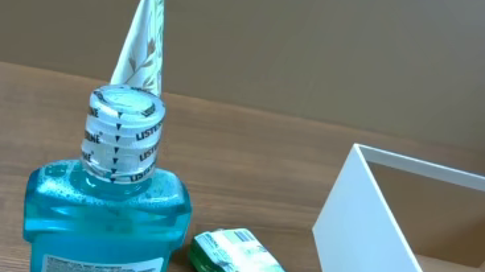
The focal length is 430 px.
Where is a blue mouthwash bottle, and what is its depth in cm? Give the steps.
Location: (107, 211)
Opposite edges: (25, 227), (184, 236)
Span in the image = sqrt((184 - 25)^2 + (236 - 227)^2) = 159 px
Physical span ≈ 7.1 cm
Distance = focal length * physical span / span in the image = 430 * 7.1 / 159 = 19.2 cm
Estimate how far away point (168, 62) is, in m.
0.60
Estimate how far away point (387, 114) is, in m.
0.68
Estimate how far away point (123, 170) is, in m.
0.18
